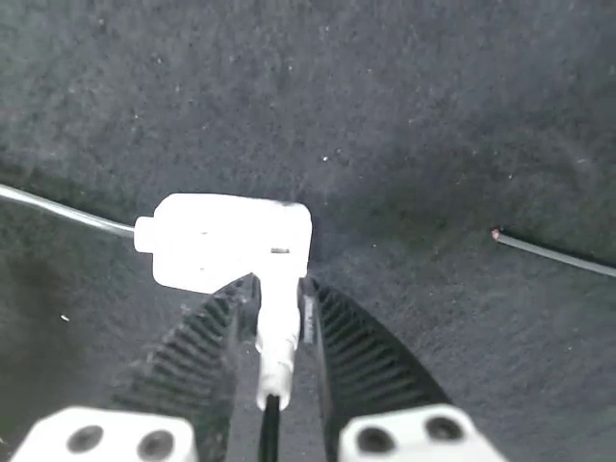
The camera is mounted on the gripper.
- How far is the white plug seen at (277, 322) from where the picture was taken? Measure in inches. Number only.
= 4.9
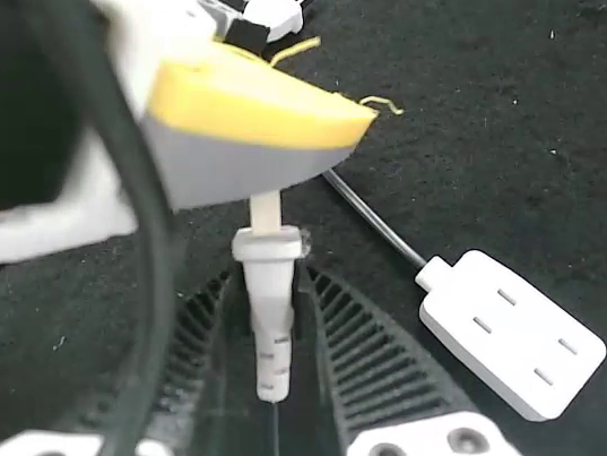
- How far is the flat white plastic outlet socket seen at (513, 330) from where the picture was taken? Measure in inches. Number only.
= 6.1
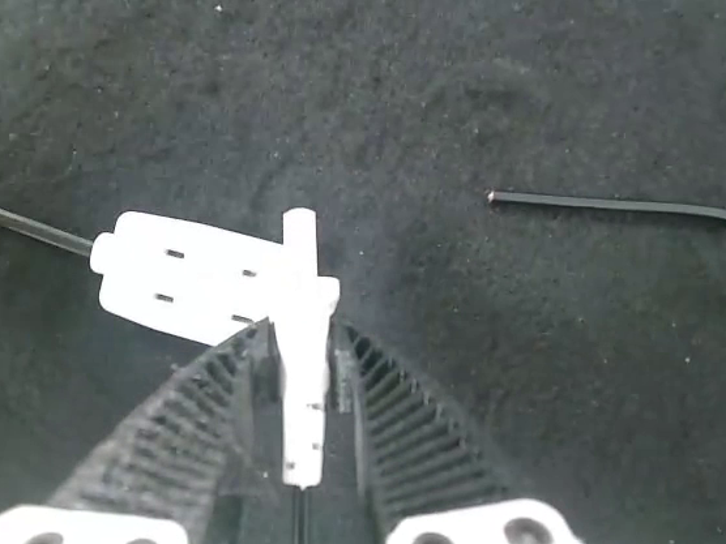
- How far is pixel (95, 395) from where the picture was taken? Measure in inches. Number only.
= 6.7
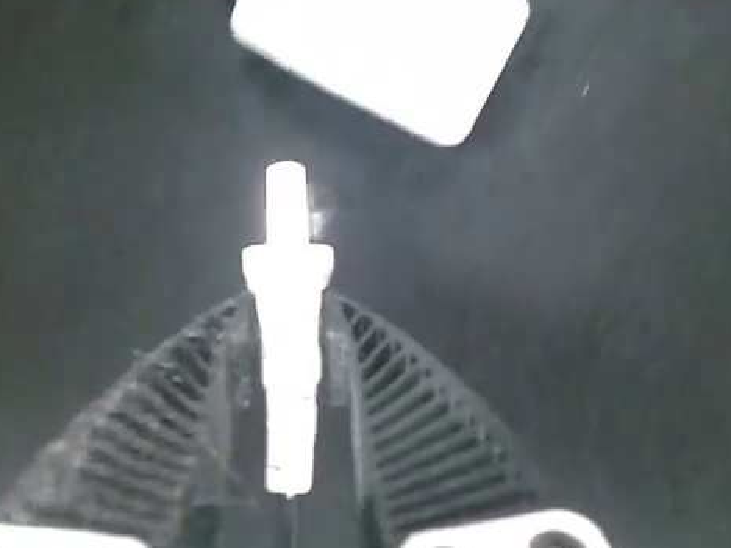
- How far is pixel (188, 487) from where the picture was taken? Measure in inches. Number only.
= 3.4
